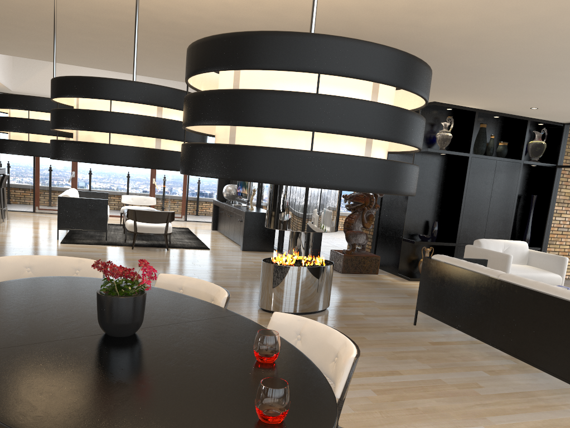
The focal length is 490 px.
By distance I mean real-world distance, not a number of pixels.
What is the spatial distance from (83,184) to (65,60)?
7.68 m

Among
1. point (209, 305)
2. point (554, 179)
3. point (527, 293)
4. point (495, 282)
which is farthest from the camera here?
point (554, 179)

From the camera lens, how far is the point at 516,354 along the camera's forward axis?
387 centimetres

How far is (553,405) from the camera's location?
3410 mm

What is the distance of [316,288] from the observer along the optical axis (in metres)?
5.22

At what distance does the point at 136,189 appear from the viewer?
14.7 m

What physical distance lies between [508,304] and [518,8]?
221cm

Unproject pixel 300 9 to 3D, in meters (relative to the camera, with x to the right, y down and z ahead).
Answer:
(0.12, -1.60, 4.05)

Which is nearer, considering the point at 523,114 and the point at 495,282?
the point at 495,282

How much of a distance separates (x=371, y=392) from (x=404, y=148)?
8.48 feet

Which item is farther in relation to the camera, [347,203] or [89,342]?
[347,203]

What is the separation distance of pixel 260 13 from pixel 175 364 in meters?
3.39

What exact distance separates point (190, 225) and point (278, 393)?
11436 millimetres

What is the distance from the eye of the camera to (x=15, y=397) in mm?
1312

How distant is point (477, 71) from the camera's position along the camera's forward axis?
5485 millimetres

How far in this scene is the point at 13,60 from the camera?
11.2 meters

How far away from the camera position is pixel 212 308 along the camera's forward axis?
93.3 inches

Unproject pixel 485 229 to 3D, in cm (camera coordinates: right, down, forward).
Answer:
(328, 25, 807)

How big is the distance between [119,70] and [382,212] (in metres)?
4.77

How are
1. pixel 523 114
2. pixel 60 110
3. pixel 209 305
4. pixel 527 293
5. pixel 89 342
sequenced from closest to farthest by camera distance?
pixel 60 110 → pixel 89 342 → pixel 209 305 → pixel 527 293 → pixel 523 114

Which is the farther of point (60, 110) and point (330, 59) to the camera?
point (60, 110)

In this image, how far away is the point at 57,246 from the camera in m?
7.89

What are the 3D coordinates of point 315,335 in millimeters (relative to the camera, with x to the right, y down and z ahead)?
(134, 533, 2131)
